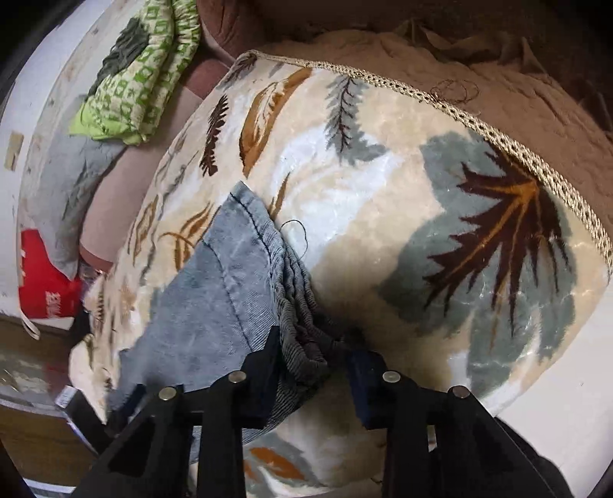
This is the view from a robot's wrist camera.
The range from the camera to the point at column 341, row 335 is 12.6 cm.
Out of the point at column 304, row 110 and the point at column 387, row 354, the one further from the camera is the point at column 304, row 110.
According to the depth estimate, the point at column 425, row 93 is 12.0 cm from the camera.
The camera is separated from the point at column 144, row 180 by 49.6 cm.
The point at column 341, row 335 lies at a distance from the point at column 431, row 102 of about 16.6 cm.
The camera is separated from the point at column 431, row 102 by 11.6 cm.
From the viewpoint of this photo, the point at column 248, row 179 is 21.3 cm away.
